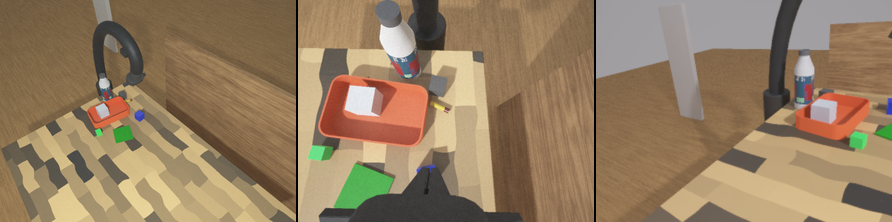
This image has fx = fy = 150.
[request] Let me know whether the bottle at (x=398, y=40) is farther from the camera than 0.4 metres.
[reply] no
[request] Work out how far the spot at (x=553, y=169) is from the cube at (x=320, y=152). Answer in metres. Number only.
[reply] 0.649
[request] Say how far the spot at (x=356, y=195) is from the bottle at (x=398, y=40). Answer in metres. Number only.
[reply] 0.283
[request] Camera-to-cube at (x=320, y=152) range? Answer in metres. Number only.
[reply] 0.279
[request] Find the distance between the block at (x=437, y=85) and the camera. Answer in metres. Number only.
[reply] 0.312
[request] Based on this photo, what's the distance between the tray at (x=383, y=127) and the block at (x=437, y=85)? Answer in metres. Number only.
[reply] 0.140
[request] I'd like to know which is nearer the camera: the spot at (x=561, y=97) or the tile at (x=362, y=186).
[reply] tile at (x=362, y=186)
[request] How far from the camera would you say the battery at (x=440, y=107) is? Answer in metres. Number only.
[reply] 0.326
